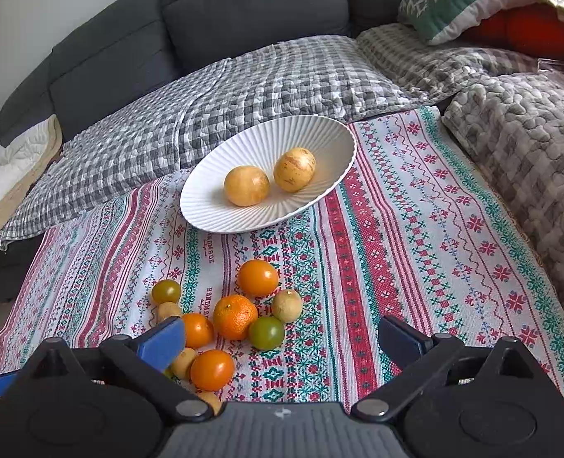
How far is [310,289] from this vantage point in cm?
25.9

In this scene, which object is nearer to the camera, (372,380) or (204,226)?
(372,380)

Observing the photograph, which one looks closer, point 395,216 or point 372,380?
point 372,380

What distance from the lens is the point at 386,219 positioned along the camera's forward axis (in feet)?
0.88

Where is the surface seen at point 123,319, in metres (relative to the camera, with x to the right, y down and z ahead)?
(-0.174, 0.097, 0.294)

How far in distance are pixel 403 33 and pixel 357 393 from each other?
2.454ft

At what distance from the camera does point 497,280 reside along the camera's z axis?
195mm

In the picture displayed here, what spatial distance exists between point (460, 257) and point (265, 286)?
17.0 centimetres

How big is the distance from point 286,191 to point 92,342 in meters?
0.28

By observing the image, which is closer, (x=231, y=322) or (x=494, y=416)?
(x=494, y=416)

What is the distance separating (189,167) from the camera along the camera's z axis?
1.578ft

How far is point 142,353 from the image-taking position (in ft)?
0.29

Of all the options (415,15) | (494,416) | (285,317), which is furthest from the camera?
(415,15)

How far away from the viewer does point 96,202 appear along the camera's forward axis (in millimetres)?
519

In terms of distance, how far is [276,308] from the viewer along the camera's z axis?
23.5 centimetres

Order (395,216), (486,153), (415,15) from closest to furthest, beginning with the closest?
(395,216)
(486,153)
(415,15)

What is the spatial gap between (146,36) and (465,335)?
1.14 metres

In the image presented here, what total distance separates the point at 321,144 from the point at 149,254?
25.1 centimetres

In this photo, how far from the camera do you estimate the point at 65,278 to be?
399 millimetres

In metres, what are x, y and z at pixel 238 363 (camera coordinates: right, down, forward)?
(-0.035, 0.107, 0.226)

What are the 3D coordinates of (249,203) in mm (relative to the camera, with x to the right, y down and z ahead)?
(-37, -28, 342)

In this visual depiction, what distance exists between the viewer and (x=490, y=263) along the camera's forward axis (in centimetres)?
20.7

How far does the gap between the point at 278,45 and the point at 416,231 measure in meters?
0.70
